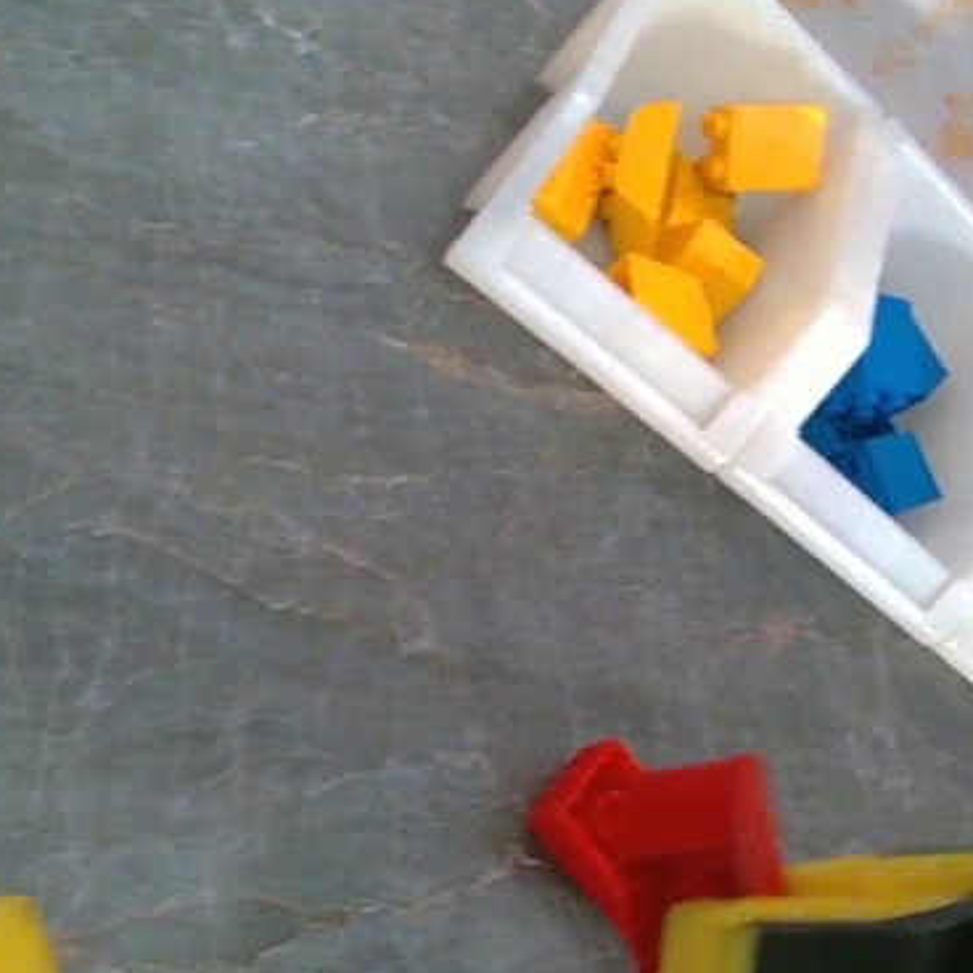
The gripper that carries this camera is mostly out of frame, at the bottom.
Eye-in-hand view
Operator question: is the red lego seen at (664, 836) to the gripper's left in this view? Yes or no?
no
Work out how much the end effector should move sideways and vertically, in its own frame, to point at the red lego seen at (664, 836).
2.9 cm right, 11.2 cm down
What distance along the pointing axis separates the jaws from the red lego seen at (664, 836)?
14.5 cm
